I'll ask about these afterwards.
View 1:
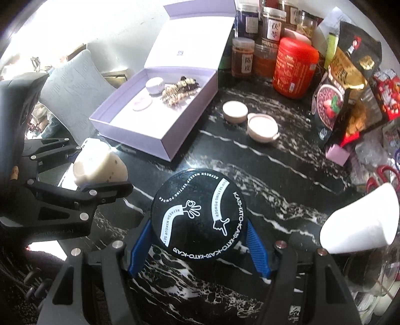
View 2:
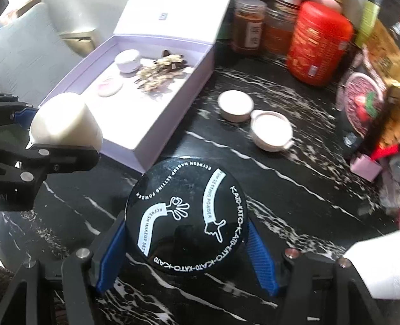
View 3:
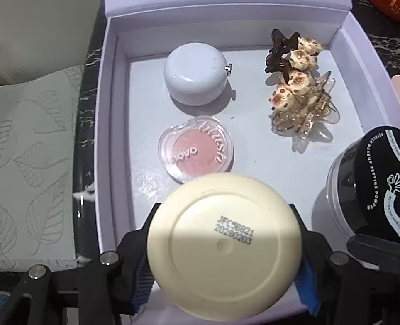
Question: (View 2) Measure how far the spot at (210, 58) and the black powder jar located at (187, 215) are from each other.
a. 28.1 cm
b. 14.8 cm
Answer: a. 28.1 cm

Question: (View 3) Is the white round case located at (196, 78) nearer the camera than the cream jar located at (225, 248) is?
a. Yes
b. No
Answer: b. No

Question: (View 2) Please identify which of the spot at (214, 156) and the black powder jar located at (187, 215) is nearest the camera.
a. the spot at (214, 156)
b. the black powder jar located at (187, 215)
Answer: b. the black powder jar located at (187, 215)

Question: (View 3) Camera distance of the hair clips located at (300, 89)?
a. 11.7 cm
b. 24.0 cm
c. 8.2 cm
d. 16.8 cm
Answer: d. 16.8 cm

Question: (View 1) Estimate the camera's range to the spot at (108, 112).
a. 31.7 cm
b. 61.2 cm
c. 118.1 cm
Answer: a. 31.7 cm

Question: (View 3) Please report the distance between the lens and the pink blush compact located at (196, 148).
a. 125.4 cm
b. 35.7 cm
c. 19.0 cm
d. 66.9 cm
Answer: c. 19.0 cm

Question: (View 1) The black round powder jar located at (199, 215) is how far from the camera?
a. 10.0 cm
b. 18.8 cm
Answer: a. 10.0 cm

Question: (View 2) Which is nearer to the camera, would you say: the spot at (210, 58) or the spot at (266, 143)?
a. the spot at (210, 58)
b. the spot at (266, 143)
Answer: b. the spot at (266, 143)

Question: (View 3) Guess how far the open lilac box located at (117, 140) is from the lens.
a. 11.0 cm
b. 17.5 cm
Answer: b. 17.5 cm

